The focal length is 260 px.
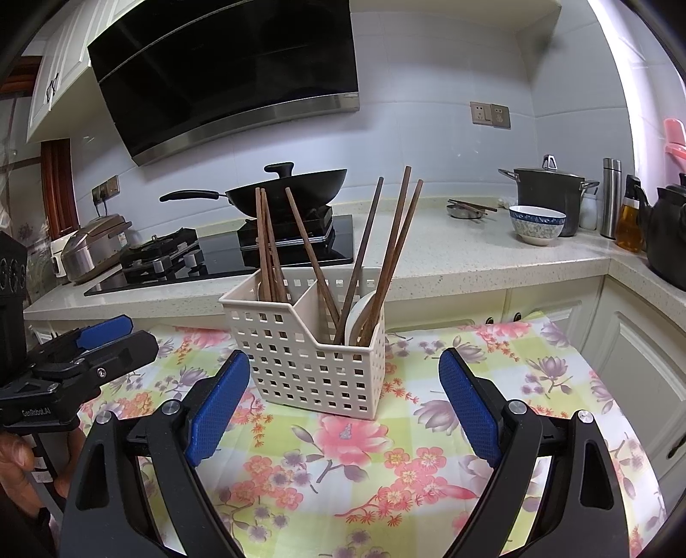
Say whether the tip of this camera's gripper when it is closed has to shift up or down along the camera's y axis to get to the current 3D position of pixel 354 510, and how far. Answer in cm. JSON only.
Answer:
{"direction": "down", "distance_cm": 15.7}

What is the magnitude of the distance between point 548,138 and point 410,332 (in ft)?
3.238

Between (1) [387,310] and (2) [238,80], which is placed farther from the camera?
(2) [238,80]

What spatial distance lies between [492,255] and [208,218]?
0.989 m

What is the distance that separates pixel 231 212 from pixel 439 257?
81.8cm

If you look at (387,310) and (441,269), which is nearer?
(441,269)

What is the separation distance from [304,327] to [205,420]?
0.153 meters

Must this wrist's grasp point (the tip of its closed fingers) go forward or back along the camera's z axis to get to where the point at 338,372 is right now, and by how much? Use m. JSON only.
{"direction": "forward", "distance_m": 0.107}

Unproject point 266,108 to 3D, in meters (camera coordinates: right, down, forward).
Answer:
(-0.250, -0.560, 0.686)

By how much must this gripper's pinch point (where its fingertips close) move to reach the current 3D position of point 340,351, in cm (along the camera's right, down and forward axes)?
(-0.5, 2.2, 9.4)

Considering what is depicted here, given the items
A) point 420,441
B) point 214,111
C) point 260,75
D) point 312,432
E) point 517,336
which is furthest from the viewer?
point 214,111

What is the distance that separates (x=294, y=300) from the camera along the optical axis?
1.009ft

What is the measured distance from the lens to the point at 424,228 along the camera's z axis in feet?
2.047

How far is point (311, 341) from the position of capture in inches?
8.83

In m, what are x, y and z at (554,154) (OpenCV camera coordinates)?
(0.804, -0.494, 0.685)

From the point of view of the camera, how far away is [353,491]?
0.183 meters

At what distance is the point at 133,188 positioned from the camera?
87.4 cm

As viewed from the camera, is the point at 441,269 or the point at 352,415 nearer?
the point at 352,415

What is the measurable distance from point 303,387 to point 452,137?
93.9 cm

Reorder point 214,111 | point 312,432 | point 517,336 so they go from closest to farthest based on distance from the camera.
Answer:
point 312,432
point 517,336
point 214,111

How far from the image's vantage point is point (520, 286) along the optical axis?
1.213 ft

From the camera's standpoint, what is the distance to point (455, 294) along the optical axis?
1.283ft

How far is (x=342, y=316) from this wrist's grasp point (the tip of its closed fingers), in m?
0.141

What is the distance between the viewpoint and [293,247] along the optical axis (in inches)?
22.22

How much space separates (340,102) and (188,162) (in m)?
0.638

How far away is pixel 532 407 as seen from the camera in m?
0.223

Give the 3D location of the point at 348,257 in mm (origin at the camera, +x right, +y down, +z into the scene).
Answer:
(7, -44, 452)
